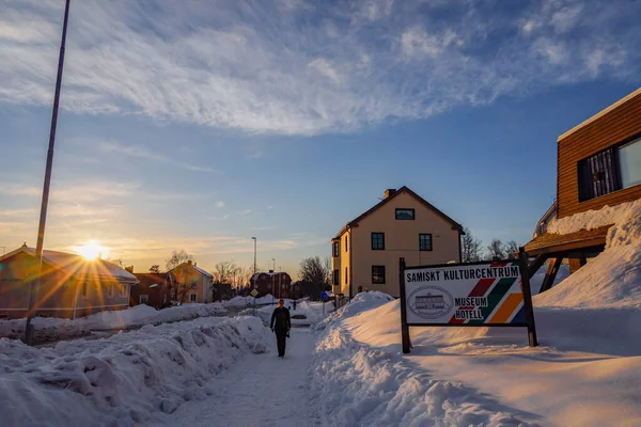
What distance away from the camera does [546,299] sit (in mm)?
9680

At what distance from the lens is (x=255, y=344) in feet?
48.3

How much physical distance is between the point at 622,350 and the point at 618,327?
2.32 feet

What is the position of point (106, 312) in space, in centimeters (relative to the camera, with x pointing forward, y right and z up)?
(3278, -1664, -768)

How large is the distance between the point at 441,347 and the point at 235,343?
7532 mm

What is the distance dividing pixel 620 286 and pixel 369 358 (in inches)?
196

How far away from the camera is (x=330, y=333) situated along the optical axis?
1805 centimetres

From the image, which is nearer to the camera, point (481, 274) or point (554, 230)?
point (481, 274)

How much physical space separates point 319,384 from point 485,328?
11.4 ft

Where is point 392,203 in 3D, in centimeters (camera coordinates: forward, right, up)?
(3775, 645, 91)

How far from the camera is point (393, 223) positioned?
37.3 metres

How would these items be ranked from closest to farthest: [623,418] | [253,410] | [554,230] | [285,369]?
[623,418], [253,410], [285,369], [554,230]

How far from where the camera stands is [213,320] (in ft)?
71.7

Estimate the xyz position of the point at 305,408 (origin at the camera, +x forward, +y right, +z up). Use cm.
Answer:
(704, -26, -325)

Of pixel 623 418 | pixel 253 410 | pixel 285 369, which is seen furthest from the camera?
pixel 285 369

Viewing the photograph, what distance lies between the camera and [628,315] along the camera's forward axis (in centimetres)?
649

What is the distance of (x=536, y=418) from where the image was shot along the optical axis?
13.0 ft

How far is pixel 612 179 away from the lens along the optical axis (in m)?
12.1

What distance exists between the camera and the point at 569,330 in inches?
270

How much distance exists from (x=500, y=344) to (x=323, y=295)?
26.6 m

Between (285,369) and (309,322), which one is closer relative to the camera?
(285,369)

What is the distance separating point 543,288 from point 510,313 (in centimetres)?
772

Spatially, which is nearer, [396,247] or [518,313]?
[518,313]
